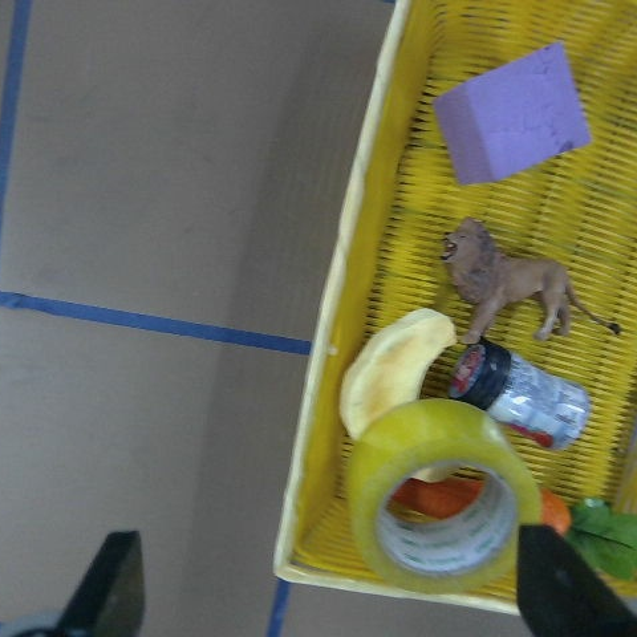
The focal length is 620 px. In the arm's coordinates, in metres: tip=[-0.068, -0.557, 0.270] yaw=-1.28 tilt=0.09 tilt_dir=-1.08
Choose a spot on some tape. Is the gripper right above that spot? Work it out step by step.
Tape: at (455, 554)
Going straight down, the gripper lands at: (266, 370)
Error right in the image ≈ 0.112 m
Error up in the image ≈ -0.110 m
Image right, in the arm's axes = (cos(yaw), sin(yaw)) = (cos(-1.28), sin(-1.28)) = (0.287, -0.958)
Image up, in the arm's axes = (-sin(yaw), cos(yaw)) = (0.958, 0.287)
Move = error right × image right + error up × image up = 0.112 × (0.287, -0.958) + (-0.110) × (0.958, 0.287) = (-0.073, -0.139) m
New position = tip + move = (-0.068, -0.557) + (-0.073, -0.139) = (-0.141, -0.696) m
Distance to move = √((-0.073)² + (-0.139)²) = 0.157 m
Lined up (within 0.02 m)? 0.157 ≥ 0.02, so no
